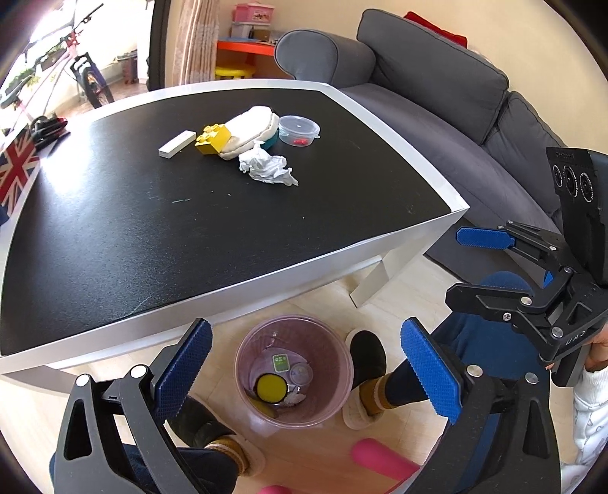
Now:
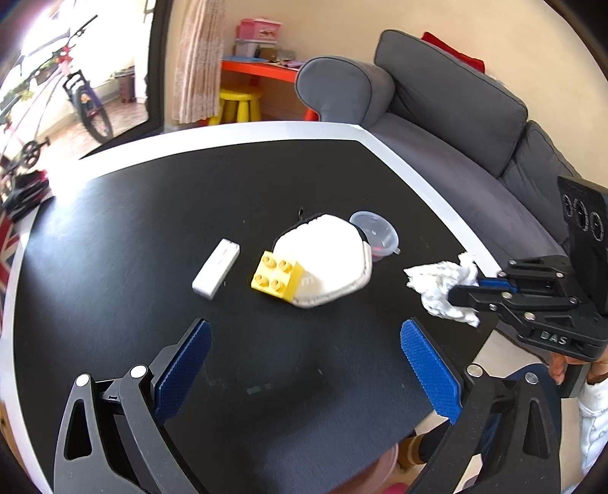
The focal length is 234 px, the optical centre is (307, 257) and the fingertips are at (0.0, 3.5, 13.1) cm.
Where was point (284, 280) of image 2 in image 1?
[212, 134]
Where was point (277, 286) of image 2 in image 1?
[207, 137]
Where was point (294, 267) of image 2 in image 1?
[221, 128]
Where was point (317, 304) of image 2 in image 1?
[236, 154]
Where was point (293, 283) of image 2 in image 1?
[221, 140]
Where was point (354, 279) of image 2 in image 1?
[260, 132]
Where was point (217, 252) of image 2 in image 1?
[180, 136]
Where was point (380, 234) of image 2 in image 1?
[303, 126]
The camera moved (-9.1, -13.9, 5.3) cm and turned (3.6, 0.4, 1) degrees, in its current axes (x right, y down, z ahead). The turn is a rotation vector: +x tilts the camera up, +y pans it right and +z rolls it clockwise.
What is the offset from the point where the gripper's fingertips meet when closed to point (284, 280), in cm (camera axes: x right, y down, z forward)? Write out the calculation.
In image 1: (212, 134)
Lens distortion: too large to triangulate
Depth by eye ≈ 17.7 cm
Right of the camera = (x − centre x) × depth / focal length = (284 − 307) × 17.7 / 234 = -1.7 cm
Down from the camera = (y − centre y) × depth / focal length = (280 − 257) × 17.7 / 234 = 1.7 cm
Offset = (right, down, depth) − fingertips = (-1.7, 1.7, 17.7) − (0.0, 3.5, 13.1) = (-1.7, -1.8, 4.6) cm
If I closed now, would that point be between the fingertips? no
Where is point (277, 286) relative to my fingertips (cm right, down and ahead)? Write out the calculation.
In image 1: (207, 137)
Lens distortion: too large to triangulate
Depth by eye ≈ 17.3 cm
Right of the camera = (x − centre x) × depth / focal length = (277 − 307) × 17.3 / 234 = -2.2 cm
Down from the camera = (y − centre y) × depth / focal length = (286 − 257) × 17.3 / 234 = 2.1 cm
Offset = (right, down, depth) − fingertips = (-2.2, 2.1, 17.3) − (0.0, 3.5, 13.1) = (-2.2, -1.4, 4.2) cm
If I closed now, would that point be between the fingertips? no
